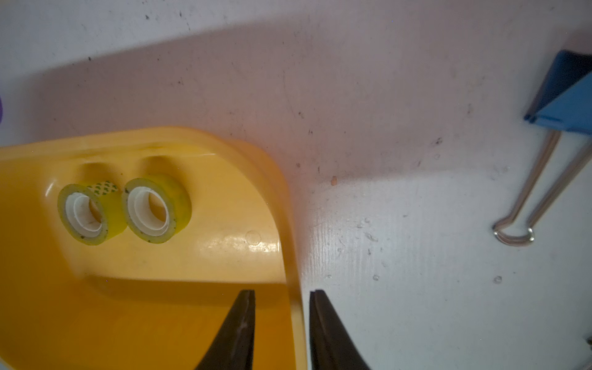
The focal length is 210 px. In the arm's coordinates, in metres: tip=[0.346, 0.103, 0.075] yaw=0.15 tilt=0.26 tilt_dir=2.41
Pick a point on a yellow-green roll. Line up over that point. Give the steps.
Yellow-green roll: at (155, 230)
Going straight down, the gripper lands at: (290, 300)
Gap right in the image ≈ -0.110 m
Gap up in the image ≈ 0.002 m
Image right, in the arm's axes = (cos(yaw), sin(yaw)) = (cos(0.15), sin(0.15)) = (0.989, 0.149)
Image up, in the arm's axes = (-sin(yaw), cos(yaw)) = (-0.149, 0.989)
Move = gap right × image right + gap up × image up = -0.110 × (0.989, 0.149) + 0.002 × (-0.149, 0.989) = (-0.109, -0.014) m
Target = tip + move = (0.346, 0.103) + (-0.109, -0.014) = (0.237, 0.089) m
Distance to move = √((-0.109)² + (-0.014)²) = 0.110 m
Lined up before the move (within 0.02 m)? 0.110 ≥ 0.02, so no
